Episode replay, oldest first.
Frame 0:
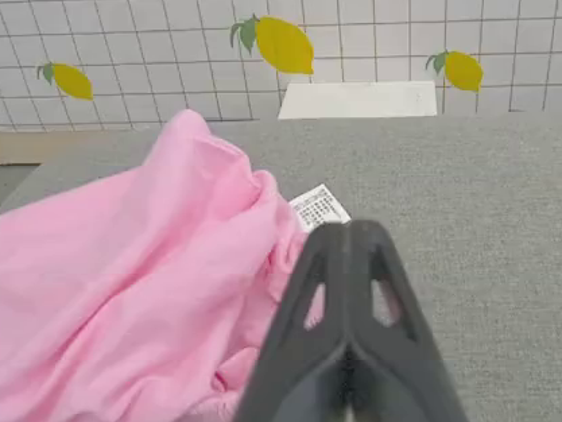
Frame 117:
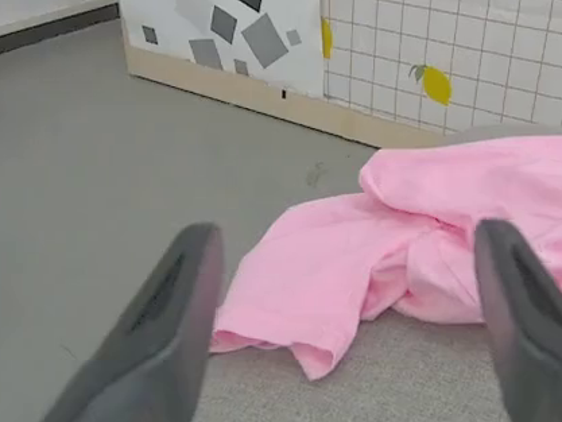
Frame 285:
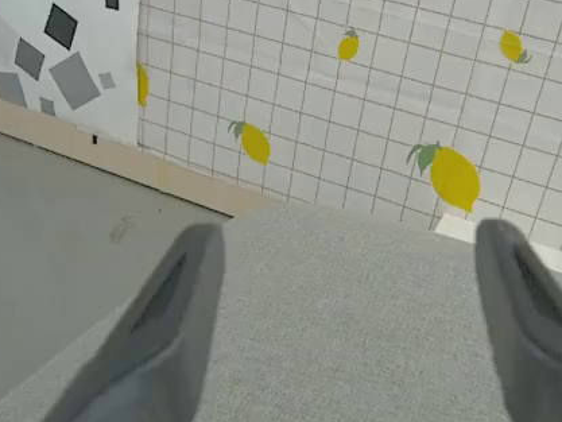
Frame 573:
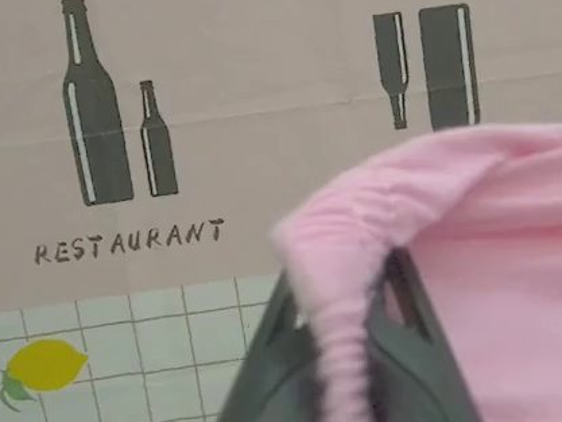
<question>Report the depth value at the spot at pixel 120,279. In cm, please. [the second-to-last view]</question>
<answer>The depth is 103.3 cm.</answer>
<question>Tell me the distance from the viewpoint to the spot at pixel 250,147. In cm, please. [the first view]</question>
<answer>The depth is 44.6 cm.</answer>
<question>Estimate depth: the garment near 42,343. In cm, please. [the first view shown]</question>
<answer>Around 23.4 cm.</answer>
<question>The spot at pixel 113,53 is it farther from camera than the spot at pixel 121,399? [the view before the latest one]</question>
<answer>yes</answer>
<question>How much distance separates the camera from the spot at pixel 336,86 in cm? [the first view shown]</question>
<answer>Somewhere near 97.4 cm.</answer>
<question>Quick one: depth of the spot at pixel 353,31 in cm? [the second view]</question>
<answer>118.0 cm or so.</answer>
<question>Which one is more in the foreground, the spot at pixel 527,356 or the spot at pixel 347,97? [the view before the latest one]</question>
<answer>That's the spot at pixel 527,356.</answer>
